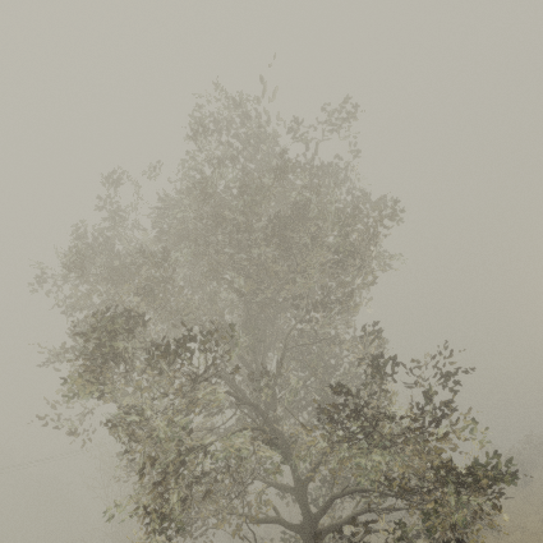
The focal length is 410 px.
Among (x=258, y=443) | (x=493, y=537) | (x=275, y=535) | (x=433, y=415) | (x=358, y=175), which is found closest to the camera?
(x=433, y=415)

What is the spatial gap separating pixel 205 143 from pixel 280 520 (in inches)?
405

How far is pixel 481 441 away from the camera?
26.5 feet

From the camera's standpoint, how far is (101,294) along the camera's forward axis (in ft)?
35.9

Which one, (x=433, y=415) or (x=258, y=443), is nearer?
(x=433, y=415)

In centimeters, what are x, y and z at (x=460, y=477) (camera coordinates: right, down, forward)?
(383, 420, 801)

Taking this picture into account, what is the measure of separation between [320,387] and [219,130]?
879 cm

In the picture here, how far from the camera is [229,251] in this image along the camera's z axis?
34.7ft

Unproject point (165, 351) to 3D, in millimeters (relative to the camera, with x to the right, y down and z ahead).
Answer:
(-1964, 1495, 7308)

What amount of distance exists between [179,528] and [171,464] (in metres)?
1.22

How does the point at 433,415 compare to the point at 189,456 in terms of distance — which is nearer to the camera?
the point at 189,456

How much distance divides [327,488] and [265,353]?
6.06 m

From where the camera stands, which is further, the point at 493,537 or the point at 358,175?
the point at 493,537

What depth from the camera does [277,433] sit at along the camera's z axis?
1100cm

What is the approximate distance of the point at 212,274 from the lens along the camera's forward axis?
1238 cm

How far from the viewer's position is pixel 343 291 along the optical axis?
12.5 metres

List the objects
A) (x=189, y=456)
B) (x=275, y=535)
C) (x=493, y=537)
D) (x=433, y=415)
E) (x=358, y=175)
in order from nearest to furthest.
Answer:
(x=189, y=456), (x=433, y=415), (x=358, y=175), (x=493, y=537), (x=275, y=535)

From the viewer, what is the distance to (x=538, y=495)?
2357 centimetres
